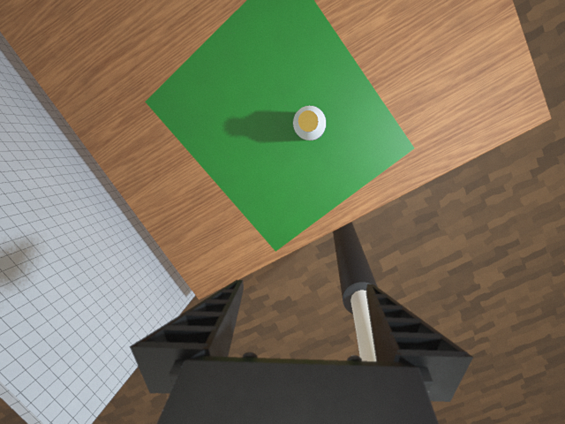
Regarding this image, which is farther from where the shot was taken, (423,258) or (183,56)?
(423,258)

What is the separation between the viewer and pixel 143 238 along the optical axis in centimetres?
73.1

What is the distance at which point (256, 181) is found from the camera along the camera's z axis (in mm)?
589

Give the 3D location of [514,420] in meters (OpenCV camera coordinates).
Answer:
(1.518, 1.358, 1.589)

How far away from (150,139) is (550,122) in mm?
1670

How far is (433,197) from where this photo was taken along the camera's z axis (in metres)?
1.31

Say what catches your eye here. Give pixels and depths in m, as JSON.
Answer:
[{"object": "bottle", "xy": [309, 123], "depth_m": 0.391}]

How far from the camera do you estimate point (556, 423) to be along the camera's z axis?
1555mm

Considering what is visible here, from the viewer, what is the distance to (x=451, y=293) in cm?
142.9

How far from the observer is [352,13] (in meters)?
0.48

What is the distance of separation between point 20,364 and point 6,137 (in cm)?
41.2

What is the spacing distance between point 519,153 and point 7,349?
1.80 m

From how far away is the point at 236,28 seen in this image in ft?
1.70

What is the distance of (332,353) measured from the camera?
1636 millimetres

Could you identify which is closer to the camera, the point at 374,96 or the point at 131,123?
the point at 374,96

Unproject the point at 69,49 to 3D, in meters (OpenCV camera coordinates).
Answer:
(-0.412, -0.318, 0.574)

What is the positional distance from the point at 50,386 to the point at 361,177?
24.22 inches

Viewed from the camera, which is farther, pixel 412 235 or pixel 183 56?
pixel 412 235
